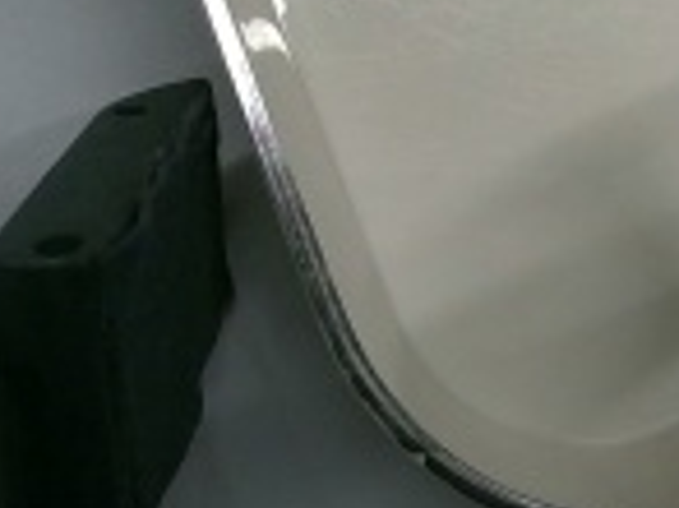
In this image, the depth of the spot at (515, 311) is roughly 4.2 inches.
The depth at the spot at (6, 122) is 4.3 inches.
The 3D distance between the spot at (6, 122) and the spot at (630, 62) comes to 2.7 inches.
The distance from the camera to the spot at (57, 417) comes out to 2.9 inches.
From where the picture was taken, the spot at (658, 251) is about 4.3 inches away.
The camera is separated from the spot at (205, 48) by 4.4 inches.
